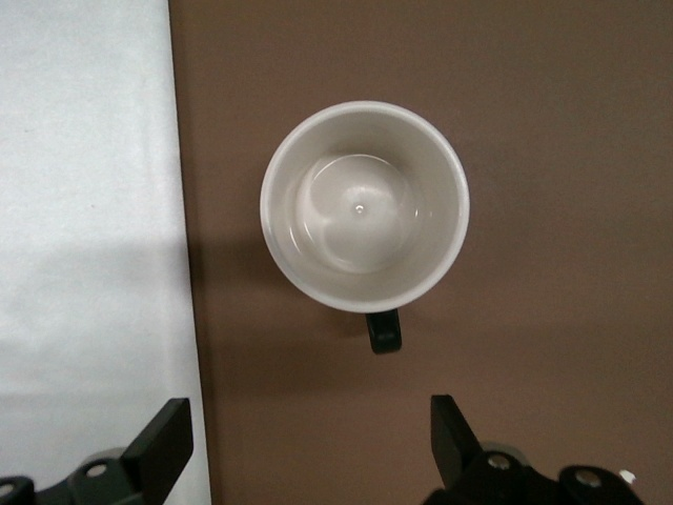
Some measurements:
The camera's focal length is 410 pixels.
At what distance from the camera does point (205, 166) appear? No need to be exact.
about 0.27 metres
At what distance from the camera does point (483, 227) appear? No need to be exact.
about 0.27 metres
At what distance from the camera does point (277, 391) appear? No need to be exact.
about 0.29 metres
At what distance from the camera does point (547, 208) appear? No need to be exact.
about 0.27 metres
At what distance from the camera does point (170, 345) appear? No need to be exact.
about 0.29 metres
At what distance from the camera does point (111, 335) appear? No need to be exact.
about 0.29 metres
